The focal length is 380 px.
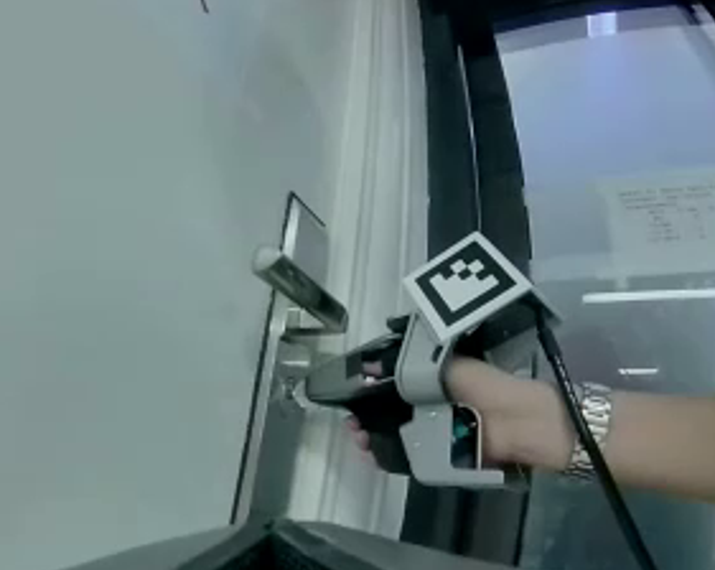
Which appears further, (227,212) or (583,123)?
(583,123)

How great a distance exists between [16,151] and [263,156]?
0.227 metres

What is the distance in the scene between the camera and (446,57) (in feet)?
3.274

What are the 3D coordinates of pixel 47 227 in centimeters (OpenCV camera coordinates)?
(-16.6, -3.7, 16.8)

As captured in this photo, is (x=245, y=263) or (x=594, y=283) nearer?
(x=245, y=263)

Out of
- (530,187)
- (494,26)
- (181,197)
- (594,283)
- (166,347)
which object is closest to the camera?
(166,347)

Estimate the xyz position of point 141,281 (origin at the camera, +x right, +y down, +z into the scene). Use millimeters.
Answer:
(-138, -5, 222)

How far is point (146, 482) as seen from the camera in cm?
20.3

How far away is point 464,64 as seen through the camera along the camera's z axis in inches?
42.98

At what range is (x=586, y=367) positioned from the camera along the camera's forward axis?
686mm

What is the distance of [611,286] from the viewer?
0.723 metres

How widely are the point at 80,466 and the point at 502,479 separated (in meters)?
0.242

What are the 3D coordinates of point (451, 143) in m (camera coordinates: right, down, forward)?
(0.218, -0.319, 0.882)

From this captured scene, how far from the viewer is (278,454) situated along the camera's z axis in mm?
324

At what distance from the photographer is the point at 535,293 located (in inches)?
9.23

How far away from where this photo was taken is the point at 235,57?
1.098 ft

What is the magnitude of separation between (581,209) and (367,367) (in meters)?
0.741

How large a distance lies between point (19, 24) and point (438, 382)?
0.332m

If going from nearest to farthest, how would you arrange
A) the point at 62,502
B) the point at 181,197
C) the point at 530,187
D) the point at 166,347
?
the point at 62,502, the point at 166,347, the point at 181,197, the point at 530,187

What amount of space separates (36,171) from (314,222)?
287mm

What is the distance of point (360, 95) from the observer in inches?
21.98

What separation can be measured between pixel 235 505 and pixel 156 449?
100 mm
